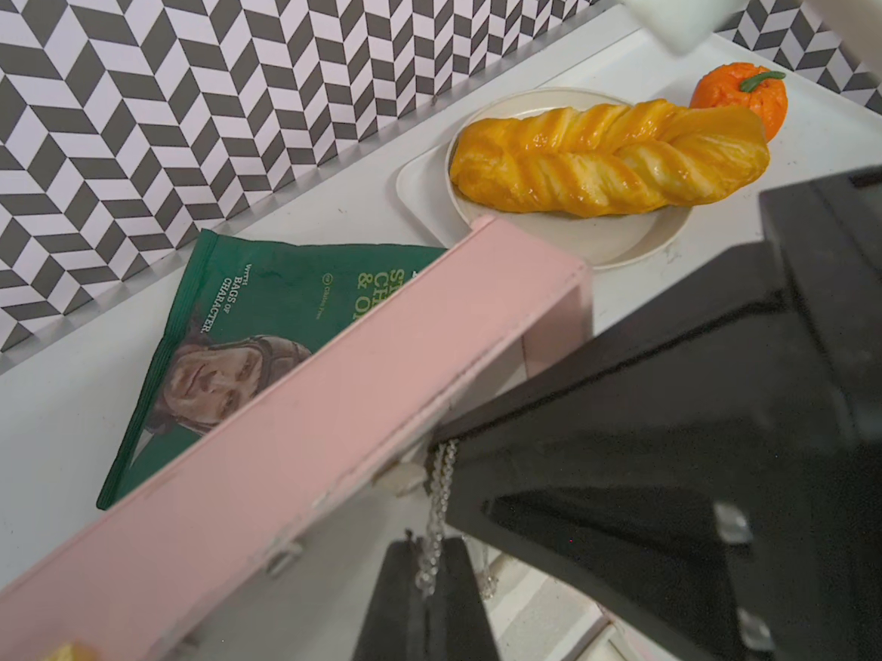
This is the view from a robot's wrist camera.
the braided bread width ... 8.5cm.
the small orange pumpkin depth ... 40.9cm.
